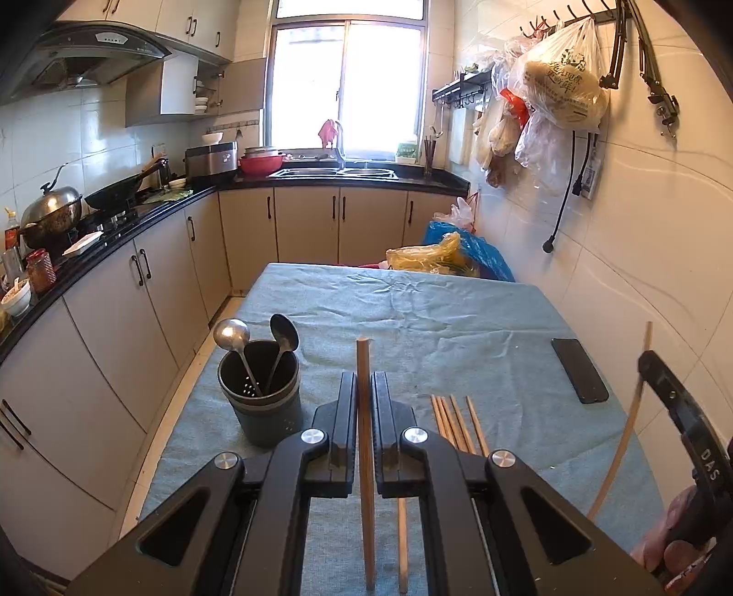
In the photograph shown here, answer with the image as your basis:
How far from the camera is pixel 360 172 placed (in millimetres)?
1523

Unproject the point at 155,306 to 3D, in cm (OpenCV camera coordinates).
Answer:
(-88.4, -0.5, 95.8)

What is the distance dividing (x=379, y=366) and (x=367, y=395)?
304 mm

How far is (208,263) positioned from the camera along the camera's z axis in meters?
1.422

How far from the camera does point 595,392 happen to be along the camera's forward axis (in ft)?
1.160

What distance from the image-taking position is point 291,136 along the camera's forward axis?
5.951 ft

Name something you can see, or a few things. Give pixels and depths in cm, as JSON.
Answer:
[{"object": "utensil holder", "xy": [261, 399], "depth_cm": 22.8}, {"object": "cloth-covered worktop", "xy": [458, 330], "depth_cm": 49.2}]

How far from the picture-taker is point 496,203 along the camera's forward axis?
1088 millimetres

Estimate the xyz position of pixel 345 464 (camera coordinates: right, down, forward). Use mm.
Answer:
(-5, 43, 69)

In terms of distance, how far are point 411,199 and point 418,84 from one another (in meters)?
1.036

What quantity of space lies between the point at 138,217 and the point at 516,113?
4.920 feet

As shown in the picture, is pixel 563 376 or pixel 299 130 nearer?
pixel 563 376

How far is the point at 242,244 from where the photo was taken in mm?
1597

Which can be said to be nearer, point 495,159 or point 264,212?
point 495,159

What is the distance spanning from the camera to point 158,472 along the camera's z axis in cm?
21.6

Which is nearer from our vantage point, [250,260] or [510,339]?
[510,339]

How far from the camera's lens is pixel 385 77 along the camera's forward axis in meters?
1.531

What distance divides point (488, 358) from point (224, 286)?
5.509 feet
